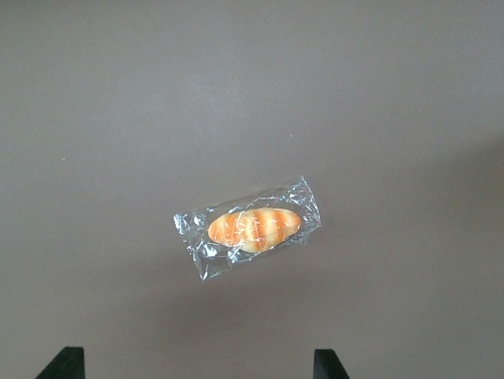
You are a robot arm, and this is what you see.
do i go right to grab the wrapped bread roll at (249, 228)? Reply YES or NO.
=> YES
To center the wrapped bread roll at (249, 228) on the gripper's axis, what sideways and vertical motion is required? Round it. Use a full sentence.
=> It's 0.05 metres to the right and 0.04 metres down in the gripper's frame.
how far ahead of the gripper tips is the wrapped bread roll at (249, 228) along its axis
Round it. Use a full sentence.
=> The approach-axis offset between the TCP and the wrapped bread roll at (249, 228) is 0.39 metres.
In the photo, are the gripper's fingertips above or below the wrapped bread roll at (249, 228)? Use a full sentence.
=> In the photo, the gripper's fingertips are below the wrapped bread roll at (249, 228).
